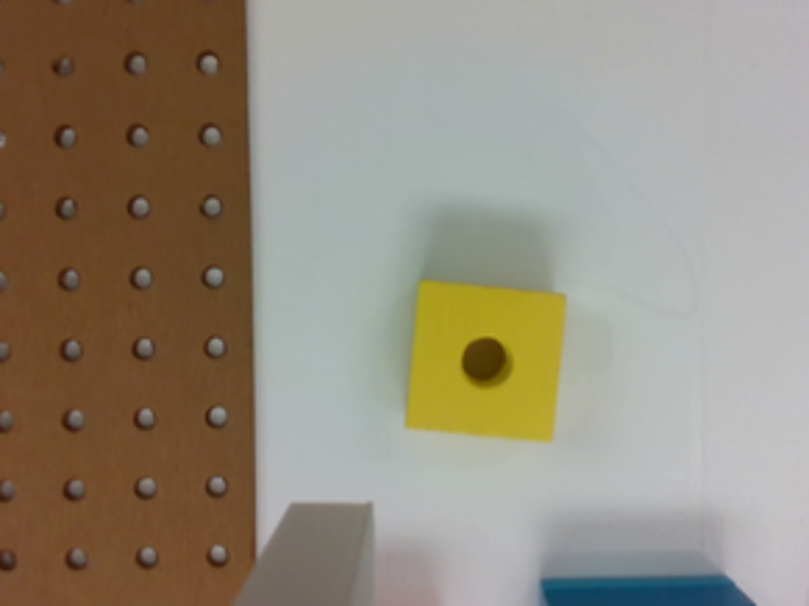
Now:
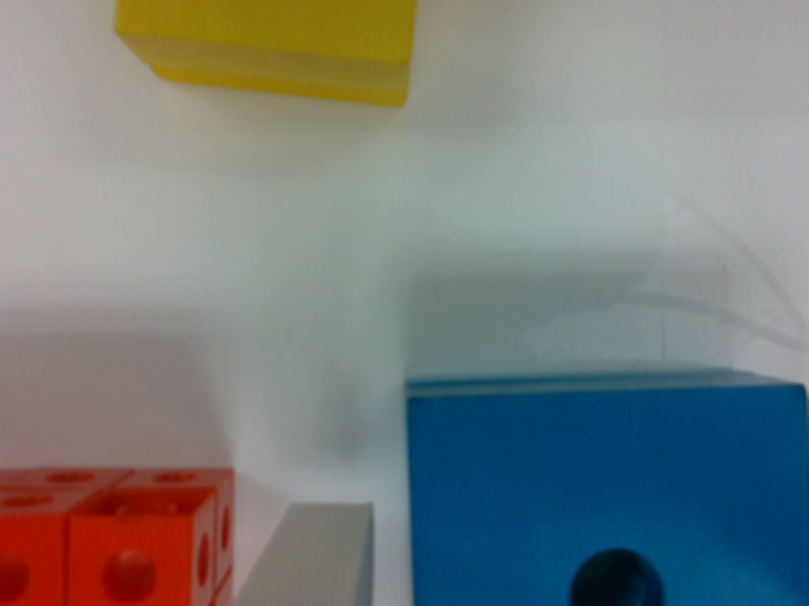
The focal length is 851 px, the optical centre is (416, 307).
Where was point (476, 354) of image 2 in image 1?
[579, 565]
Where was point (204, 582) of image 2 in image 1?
out of view
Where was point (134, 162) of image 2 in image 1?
[392, 457]
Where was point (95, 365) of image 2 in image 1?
[370, 568]
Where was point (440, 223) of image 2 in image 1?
[559, 491]
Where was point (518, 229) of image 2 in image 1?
[603, 495]
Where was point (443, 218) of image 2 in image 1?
[561, 488]
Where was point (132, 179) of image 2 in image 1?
[390, 466]
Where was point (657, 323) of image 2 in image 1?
[682, 549]
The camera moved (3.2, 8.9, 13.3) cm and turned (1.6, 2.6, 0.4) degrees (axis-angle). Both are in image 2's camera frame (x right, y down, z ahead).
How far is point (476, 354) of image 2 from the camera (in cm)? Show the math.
Same point in image 1: (579, 565)
Lens distortion: small
Without the rotation = (579, 565) rotated by (-1.6, -2.6, -0.4) degrees = (542, 588)
Parallax in y = 588 - 354 = 234 px
Pixels from centre = 588 - 307 = 281 px
Depth = (focal length * move down - pixels from centre * move ahead) / parallax = (851 * 8.9 - 281 * 13.3) / 234 = (7573.9 - 3737.3) / 234 = 3836.6 / 234 = 16.4 cm
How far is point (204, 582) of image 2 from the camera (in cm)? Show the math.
Same point in image 1: out of view, so can't triangulate
Depth by eye: about 13.9 cm
